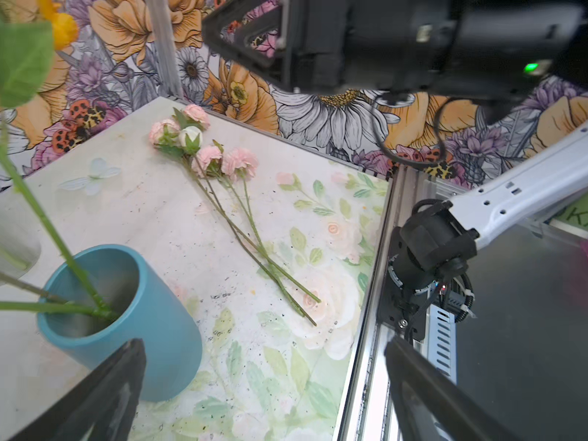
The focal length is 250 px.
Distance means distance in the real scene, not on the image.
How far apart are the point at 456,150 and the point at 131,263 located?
0.68 meters

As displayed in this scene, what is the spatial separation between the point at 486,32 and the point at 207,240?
1.392 ft

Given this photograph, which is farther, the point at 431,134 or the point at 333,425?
the point at 431,134

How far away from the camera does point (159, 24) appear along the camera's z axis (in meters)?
0.64

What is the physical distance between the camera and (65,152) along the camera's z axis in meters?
0.54

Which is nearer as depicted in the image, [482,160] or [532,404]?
[532,404]

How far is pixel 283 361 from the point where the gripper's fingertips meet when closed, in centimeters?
29.3

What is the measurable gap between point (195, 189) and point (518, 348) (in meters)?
0.62

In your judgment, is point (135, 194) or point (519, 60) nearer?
point (519, 60)

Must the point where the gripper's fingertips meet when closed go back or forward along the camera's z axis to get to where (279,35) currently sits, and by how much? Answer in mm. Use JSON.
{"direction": "forward", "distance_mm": 51}

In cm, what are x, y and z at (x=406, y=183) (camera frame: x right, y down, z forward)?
(26.7, -8.6, 63.2)

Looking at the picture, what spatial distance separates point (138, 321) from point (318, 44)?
0.20 metres

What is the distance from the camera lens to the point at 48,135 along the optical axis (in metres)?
0.49

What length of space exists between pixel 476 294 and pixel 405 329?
0.542 ft

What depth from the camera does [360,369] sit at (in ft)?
1.22

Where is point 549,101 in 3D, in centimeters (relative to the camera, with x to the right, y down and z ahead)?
(45.7, -20.2, 49.7)

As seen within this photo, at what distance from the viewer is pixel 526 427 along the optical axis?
367 mm

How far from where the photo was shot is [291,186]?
56.8cm

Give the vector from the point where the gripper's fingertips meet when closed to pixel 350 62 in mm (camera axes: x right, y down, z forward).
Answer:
(43, -136, 54)

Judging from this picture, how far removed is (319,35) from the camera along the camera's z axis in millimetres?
132

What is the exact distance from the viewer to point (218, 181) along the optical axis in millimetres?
540

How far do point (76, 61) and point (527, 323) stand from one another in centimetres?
99.8

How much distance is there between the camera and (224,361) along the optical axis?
340 mm

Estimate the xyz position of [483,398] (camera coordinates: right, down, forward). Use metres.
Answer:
(0.256, 0.228, 0.378)

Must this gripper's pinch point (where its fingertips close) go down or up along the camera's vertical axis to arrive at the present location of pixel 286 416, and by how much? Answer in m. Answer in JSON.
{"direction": "down", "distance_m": 0.184}

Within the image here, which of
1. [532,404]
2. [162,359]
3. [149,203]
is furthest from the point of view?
[149,203]

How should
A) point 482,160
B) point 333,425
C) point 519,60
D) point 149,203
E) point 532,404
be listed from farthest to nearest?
point 482,160 → point 149,203 → point 532,404 → point 333,425 → point 519,60
